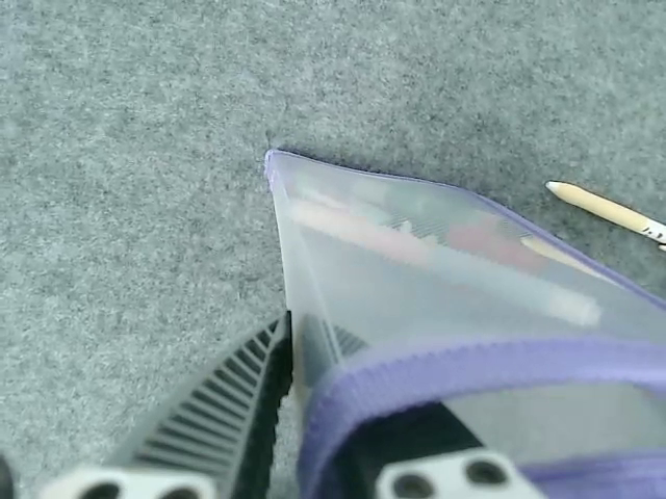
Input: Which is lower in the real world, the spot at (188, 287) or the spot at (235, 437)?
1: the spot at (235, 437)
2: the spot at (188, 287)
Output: 2
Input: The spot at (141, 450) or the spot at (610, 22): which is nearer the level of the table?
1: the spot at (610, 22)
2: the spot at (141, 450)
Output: 1
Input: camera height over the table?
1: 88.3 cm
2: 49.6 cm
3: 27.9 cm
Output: 3
